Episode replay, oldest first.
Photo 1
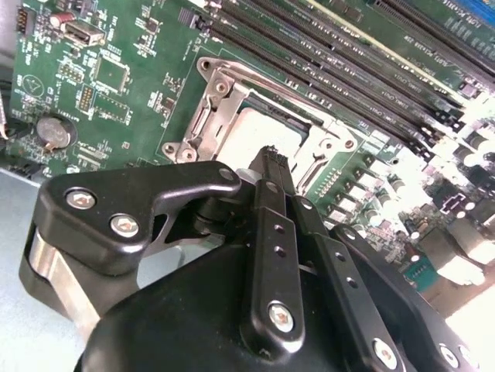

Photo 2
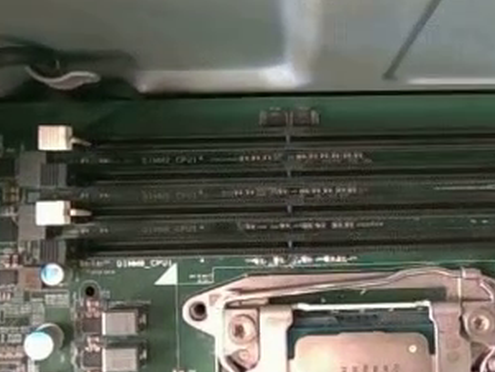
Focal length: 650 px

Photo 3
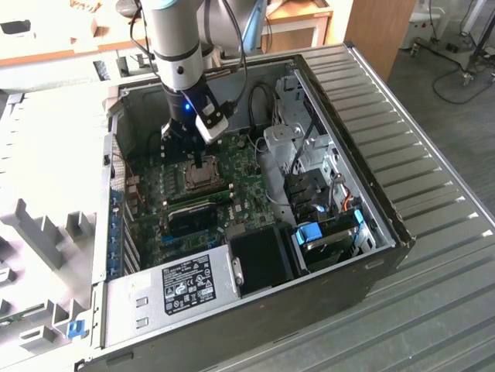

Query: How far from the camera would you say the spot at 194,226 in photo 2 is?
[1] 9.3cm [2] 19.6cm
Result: [2]
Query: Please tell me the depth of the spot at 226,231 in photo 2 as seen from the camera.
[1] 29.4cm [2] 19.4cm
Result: [2]
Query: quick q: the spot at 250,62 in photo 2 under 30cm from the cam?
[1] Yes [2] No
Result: [1]
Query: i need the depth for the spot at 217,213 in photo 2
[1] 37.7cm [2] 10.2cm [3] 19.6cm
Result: [3]
